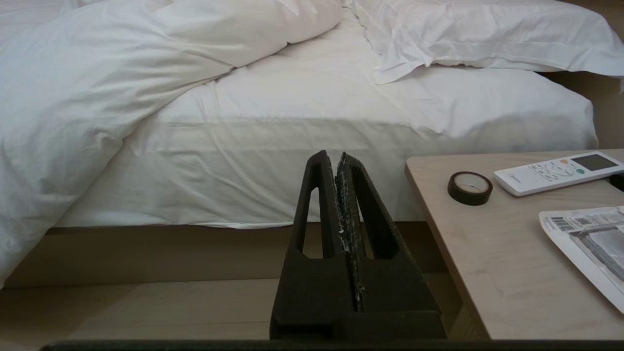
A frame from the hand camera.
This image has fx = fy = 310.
The remote @ <560, 173> is at a depth of 44.7 centimetres.
By my estimate, the duvet @ <97, 87> is 48.7 centimetres from the camera.
By my estimate, the tape roll @ <470, 187> is 42.0 centimetres from the camera.
The distance from the camera to the spot at pixel <25, 286> comes out to 88.8 centimetres.
Depth comparison of the printed sheet @ <590, 238> and the spot at pixel <143, 319>: the farther is the spot at pixel <143, 319>.
The estimated depth of the spot at pixel <247, 69> from the camera is 63.8 centimetres.
Seen from the camera, the spot at pixel <188, 207> lies at a depth of 61.9 centimetres.
